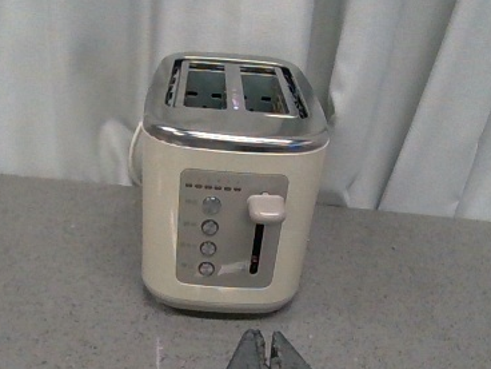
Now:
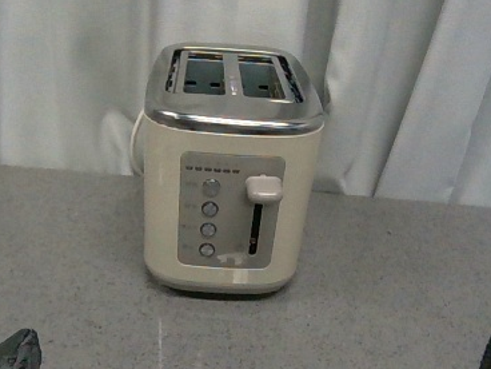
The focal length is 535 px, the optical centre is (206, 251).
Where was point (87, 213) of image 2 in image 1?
[84, 224]
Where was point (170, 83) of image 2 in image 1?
[170, 95]
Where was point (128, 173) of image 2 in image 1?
[127, 183]
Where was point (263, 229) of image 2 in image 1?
[265, 248]
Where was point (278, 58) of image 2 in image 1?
[281, 69]
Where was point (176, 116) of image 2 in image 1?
[176, 132]
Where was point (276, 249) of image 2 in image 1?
[278, 268]
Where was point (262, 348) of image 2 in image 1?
out of view
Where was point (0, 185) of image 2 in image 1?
out of view
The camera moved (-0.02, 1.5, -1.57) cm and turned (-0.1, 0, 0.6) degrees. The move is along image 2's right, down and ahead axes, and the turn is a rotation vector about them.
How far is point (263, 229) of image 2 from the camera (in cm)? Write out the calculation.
Same point in image 1: (265, 248)
Lens distortion: small
Corrected for the turn = (265, 248) rotated by (0.1, 0, -0.6) degrees = (265, 246)
Parallax in y = 246 - 229 = 17 px
Pixels from centre = 246 - 251 = -5 px
Depth = (focal length * move down - pixels from centre * move ahead) / parallax = (535 * 1.5 - (-5) * (-1.57)) / 17 = (802.5 - 7.85) / 17 = 794.65 / 17 = 46.7 cm
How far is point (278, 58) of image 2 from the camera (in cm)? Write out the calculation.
Same point in image 1: (281, 69)
Lens distortion: small
Corrected for the turn = (281, 69) rotated by (0.1, 0, -0.6) degrees = (279, 67)
Parallax in y = 67 - 58 = 9 px, too small to triangulate
Depth ≈ 56.9 cm
